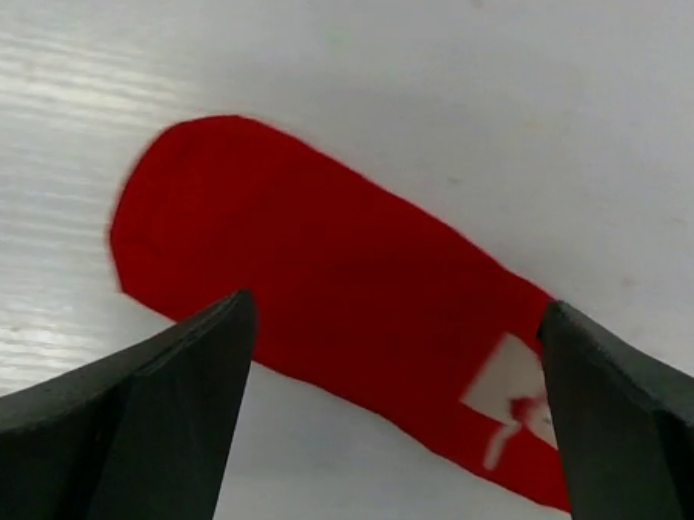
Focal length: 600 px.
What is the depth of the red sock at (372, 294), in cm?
24.5
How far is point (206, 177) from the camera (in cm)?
21.7
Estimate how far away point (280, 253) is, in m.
0.230
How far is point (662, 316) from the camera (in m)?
0.300
